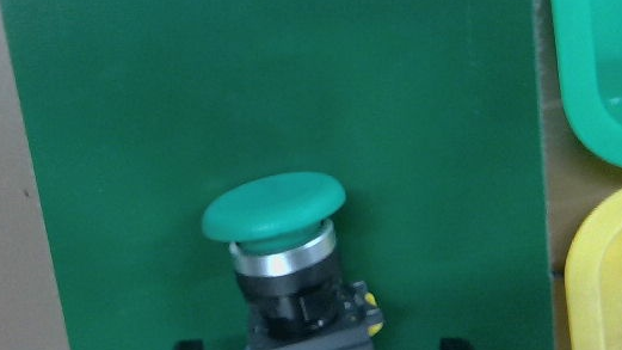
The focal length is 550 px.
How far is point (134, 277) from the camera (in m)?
0.162
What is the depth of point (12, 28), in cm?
14.8
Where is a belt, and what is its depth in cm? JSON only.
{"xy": [254, 23], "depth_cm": 15.3}
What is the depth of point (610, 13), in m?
0.231
